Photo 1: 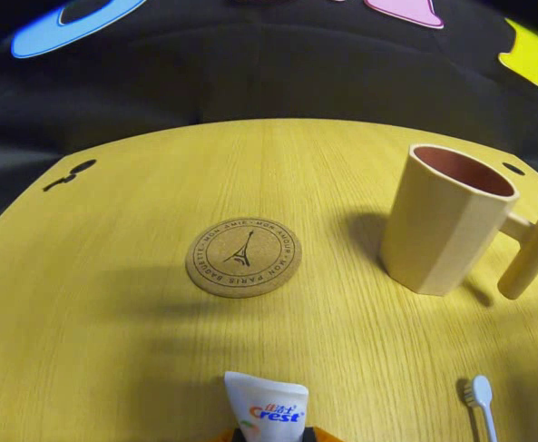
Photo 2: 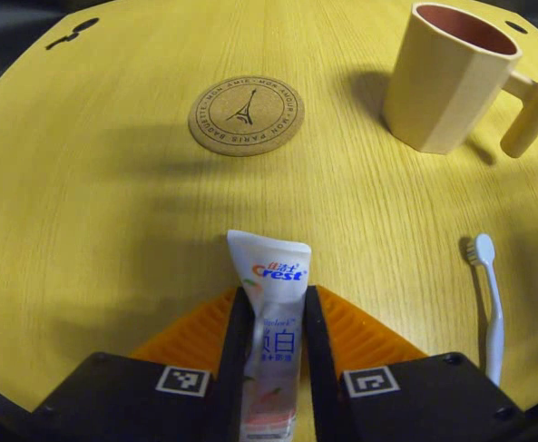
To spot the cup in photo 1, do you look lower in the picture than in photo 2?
yes
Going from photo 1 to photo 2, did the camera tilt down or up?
down
